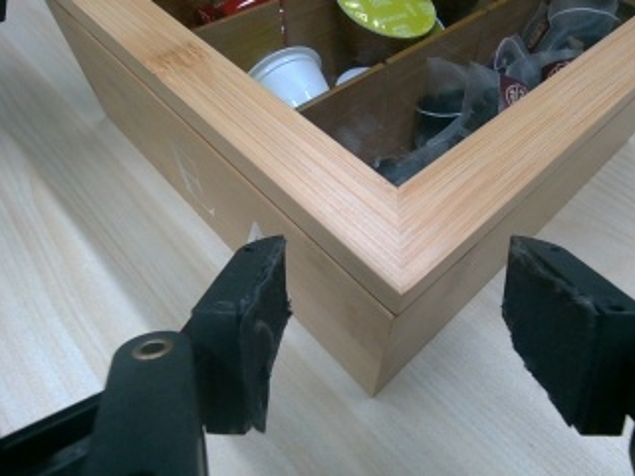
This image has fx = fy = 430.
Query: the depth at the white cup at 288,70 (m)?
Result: 0.204
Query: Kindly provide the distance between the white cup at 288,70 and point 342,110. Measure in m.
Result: 0.048
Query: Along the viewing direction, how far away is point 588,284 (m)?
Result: 0.072
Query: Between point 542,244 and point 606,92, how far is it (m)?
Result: 0.093
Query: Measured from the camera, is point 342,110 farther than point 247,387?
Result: yes
